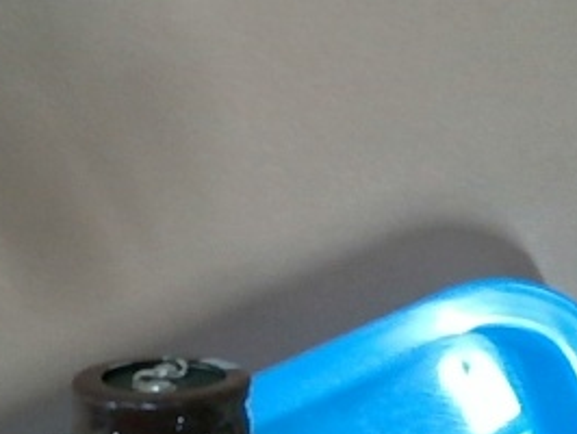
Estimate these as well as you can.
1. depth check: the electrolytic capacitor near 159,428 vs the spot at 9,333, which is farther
The spot at 9,333
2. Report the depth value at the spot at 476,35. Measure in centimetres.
25.5cm
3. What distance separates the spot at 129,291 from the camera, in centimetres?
26.4cm
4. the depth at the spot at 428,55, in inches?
10.1in
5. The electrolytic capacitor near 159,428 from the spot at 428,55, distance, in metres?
0.165m
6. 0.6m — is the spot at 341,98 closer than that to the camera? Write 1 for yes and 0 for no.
1
